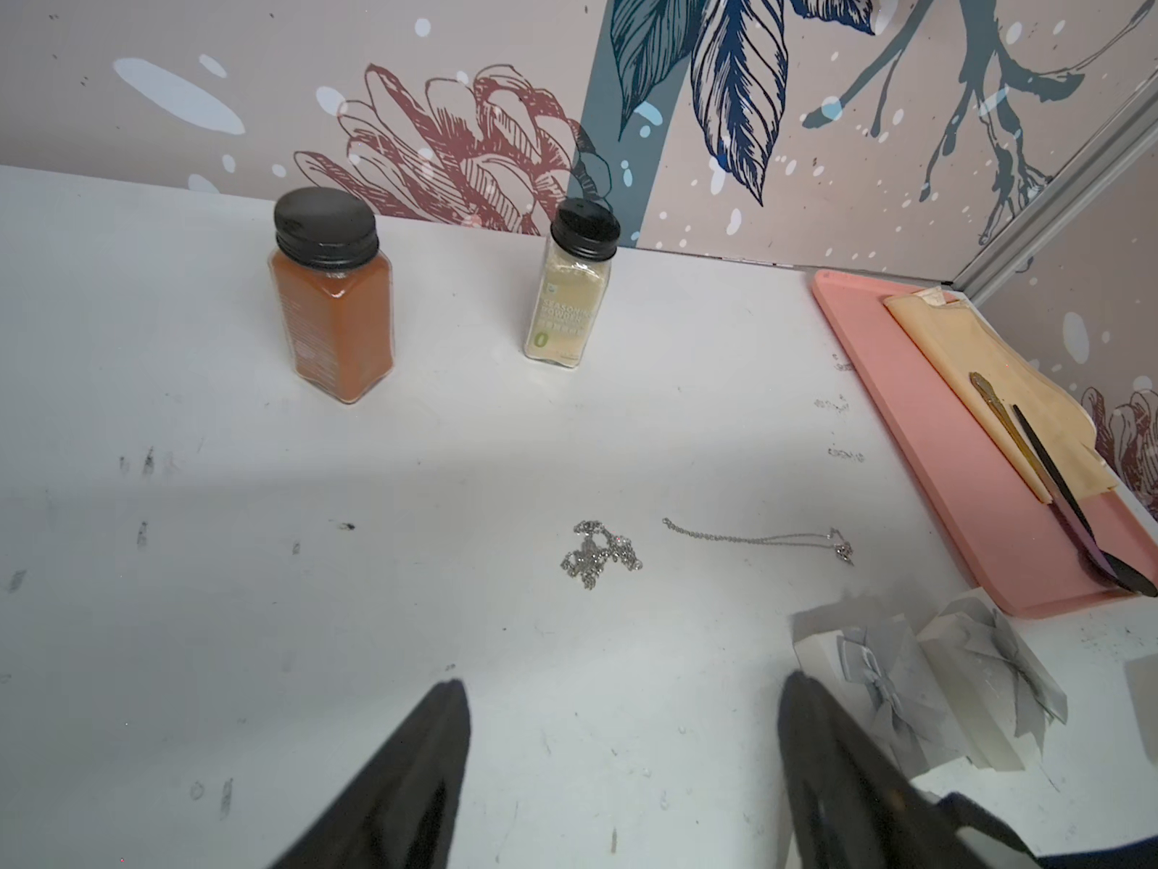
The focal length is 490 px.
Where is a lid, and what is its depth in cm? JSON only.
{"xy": [323, 220], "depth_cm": 22.8}
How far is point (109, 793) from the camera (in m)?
0.18
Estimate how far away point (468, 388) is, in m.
0.33
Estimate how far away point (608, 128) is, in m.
0.44
